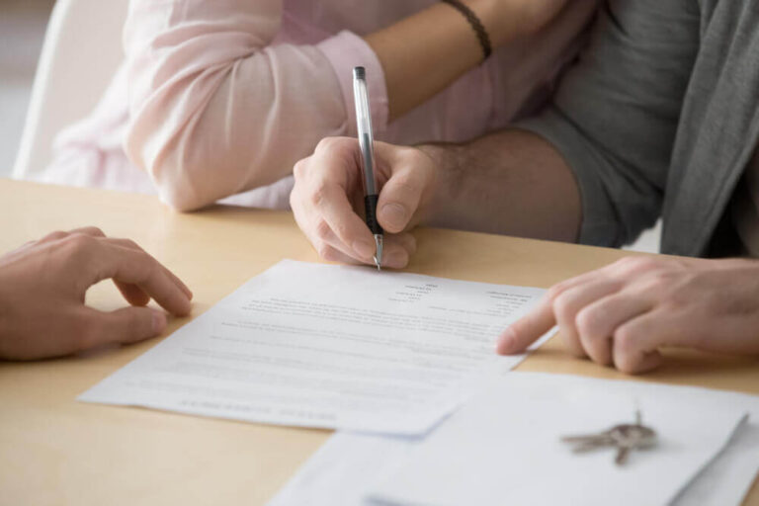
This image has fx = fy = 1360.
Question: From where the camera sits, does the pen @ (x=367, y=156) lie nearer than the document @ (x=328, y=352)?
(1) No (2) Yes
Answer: 1

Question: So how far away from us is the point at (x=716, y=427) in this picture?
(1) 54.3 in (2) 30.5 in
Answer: 2

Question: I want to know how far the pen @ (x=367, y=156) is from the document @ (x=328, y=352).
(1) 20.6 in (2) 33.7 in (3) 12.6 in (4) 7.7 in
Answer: 4

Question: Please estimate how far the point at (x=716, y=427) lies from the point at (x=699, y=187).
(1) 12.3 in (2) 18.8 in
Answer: 2

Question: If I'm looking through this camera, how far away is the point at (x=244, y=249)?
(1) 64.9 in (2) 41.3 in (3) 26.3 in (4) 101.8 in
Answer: 2

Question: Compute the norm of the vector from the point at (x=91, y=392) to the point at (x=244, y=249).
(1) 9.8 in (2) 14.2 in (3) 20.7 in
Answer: 1

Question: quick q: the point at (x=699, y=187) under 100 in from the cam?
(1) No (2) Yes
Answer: 2

